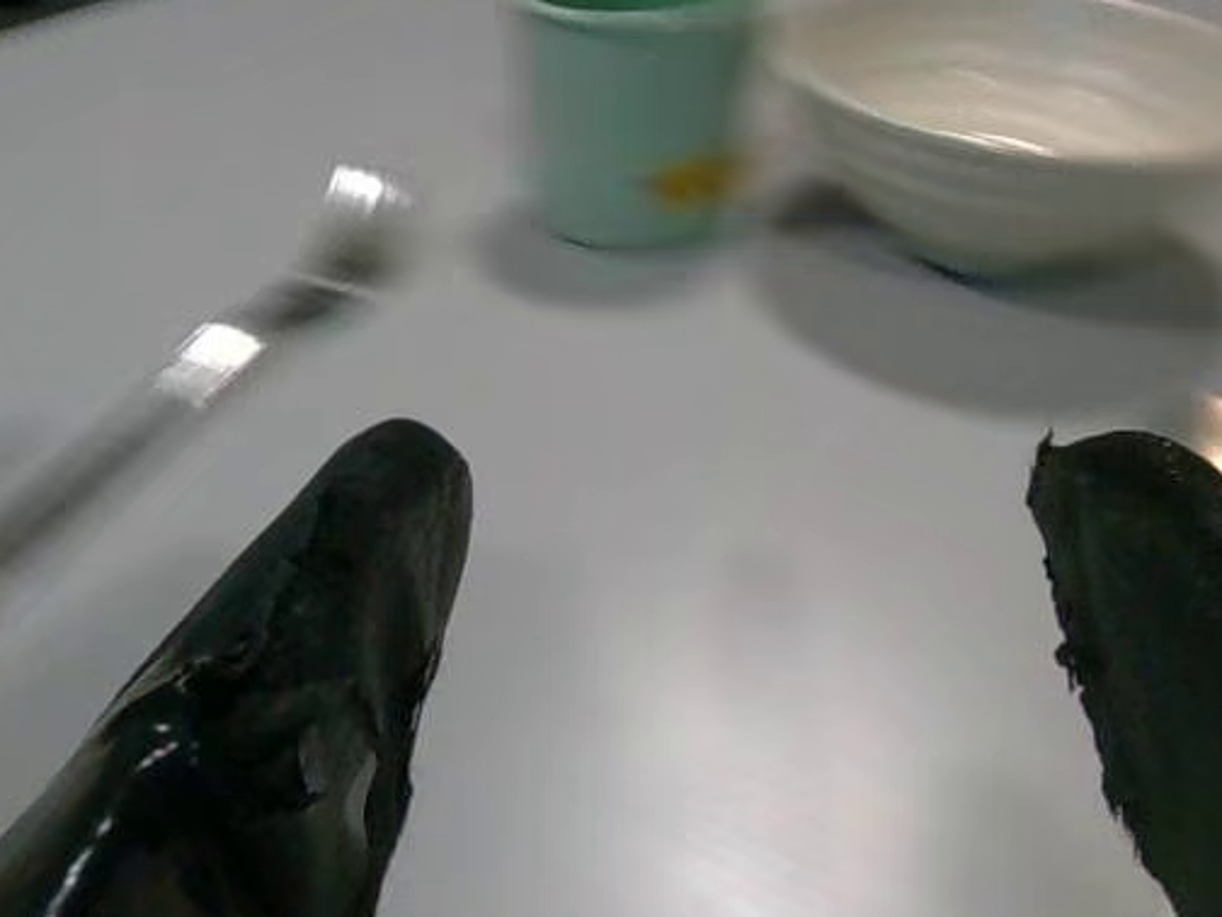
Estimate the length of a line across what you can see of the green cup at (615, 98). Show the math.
Actual span ≈ 6.8 cm
Edge pixels: (527, 98), (740, 98)
Span in the image = 740 - 527 = 213 px
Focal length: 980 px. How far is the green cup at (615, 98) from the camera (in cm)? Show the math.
Distance from the camera = focal length · actual span / span in the image = 980 · 6.8 / 213 = 31.3 cm
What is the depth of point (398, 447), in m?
0.089
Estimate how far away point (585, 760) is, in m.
0.191
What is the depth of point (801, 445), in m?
0.265
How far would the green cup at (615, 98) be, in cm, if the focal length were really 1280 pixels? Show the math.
Distance from the camera = focal length · actual span / span in the image = 1280 · 6.8 / 213 = 40.9 cm
